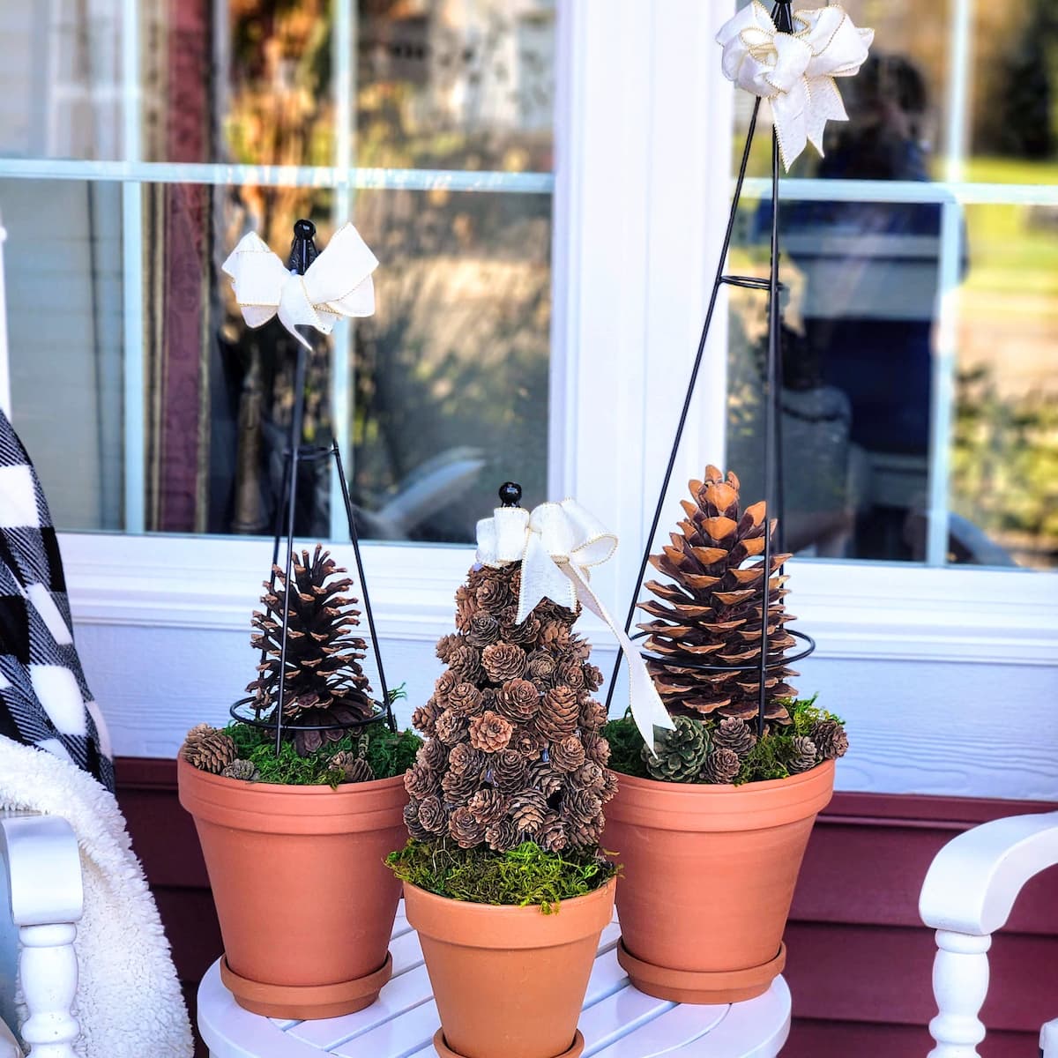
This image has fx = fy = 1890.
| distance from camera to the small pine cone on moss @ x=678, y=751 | 137.5 centimeters |
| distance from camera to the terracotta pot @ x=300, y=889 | 136.8 centimeters |
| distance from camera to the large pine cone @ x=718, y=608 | 142.7 centimeters |
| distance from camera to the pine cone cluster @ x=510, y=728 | 127.7 centimeters |
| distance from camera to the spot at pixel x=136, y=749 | 186.4 centimeters |
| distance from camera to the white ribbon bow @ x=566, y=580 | 128.3 centimeters |
